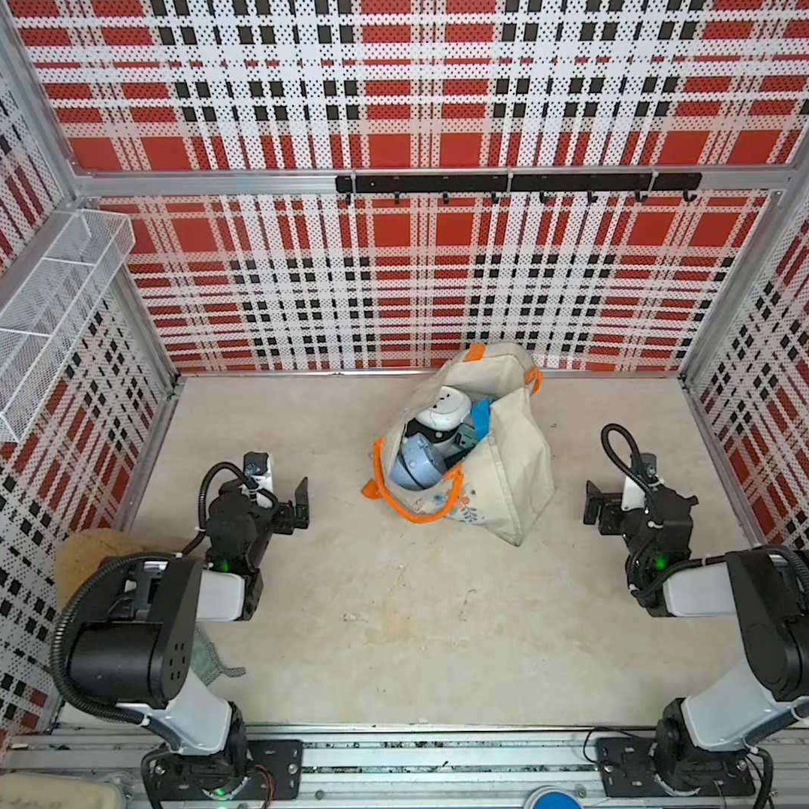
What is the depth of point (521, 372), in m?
0.985
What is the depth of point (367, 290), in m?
1.117
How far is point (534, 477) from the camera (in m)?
0.970
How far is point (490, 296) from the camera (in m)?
1.136
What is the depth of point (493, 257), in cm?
106.2
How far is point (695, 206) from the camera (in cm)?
96.7
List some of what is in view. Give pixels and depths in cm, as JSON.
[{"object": "black hook rail", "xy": [537, 180], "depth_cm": 88.5}]
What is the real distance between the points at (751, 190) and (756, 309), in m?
0.223
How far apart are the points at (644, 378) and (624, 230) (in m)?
0.394
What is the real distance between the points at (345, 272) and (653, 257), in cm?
59.5
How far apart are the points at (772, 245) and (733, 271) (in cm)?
8.8
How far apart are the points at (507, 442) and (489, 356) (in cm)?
17.2
